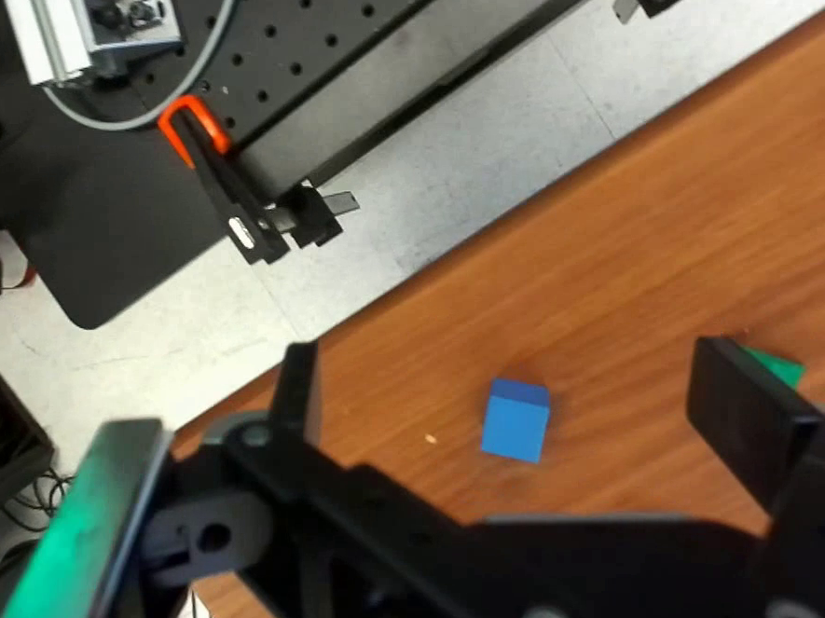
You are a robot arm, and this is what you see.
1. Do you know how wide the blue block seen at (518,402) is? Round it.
0.03 m
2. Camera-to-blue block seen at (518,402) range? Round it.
0.34 m
